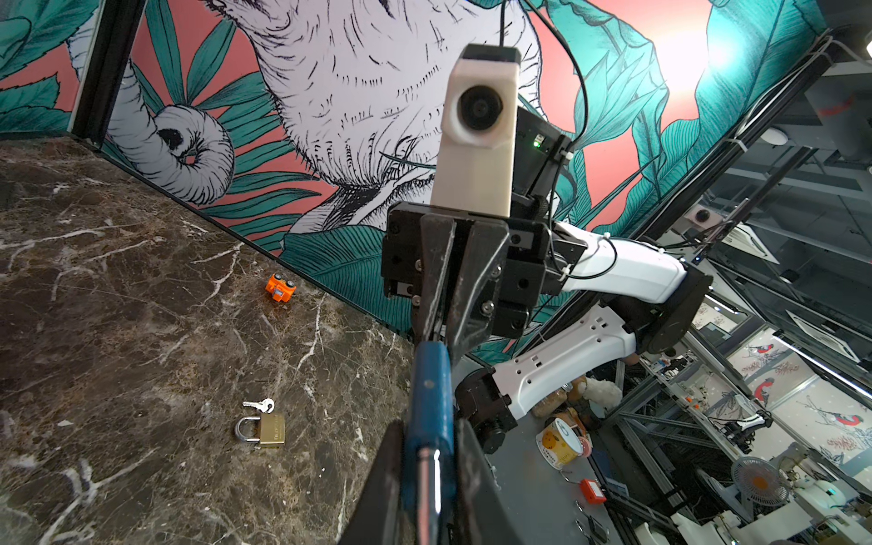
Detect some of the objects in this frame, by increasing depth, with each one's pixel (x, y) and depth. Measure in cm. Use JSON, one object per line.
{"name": "brass padlock", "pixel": [271, 433], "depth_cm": 34.8}
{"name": "orange toy car", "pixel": [281, 290], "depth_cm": 51.1}
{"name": "red box", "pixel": [591, 490], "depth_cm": 66.0}

